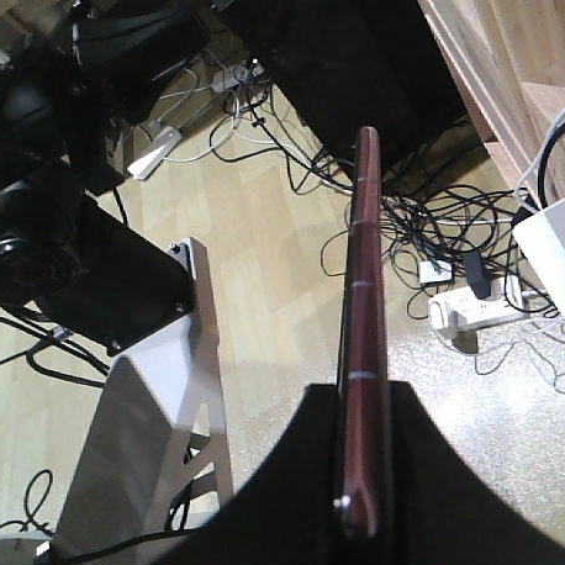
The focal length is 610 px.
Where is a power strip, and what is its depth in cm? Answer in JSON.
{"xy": [458, 313], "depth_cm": 126.2}
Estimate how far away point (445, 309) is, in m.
1.274
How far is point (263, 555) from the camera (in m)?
0.064
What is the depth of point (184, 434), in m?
0.461
